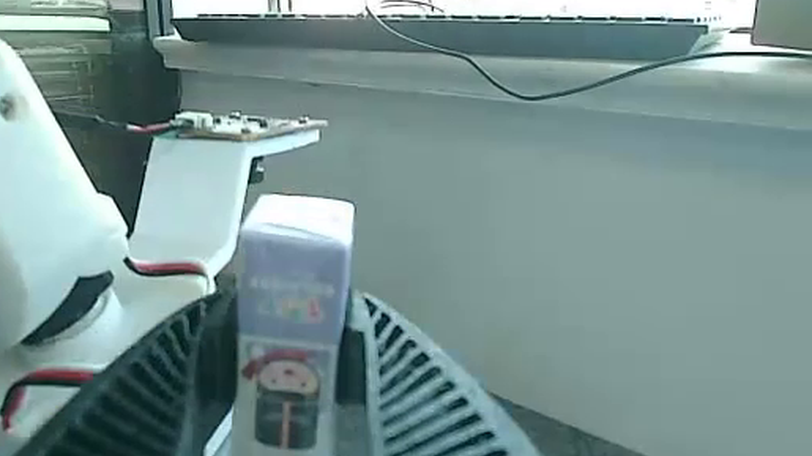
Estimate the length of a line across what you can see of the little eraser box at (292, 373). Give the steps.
Actual size: about 1.6 cm
Edge pixels: (238, 371), (336, 376)
Size in the image = sqrt((336 - 238)^2 + (376 - 371)^2) = 98 px
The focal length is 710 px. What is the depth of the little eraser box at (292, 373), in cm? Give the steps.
Distance = focal length * actual size / size in the image = 710 * 1.6 / 98 = 11.6 cm
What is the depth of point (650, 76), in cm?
40.4
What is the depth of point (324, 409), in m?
0.12
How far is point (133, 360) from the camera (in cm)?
10.3
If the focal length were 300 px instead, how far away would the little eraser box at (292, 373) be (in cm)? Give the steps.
Distance = focal length * actual size / size in the image = 300 * 1.6 / 98 = 4.9 cm
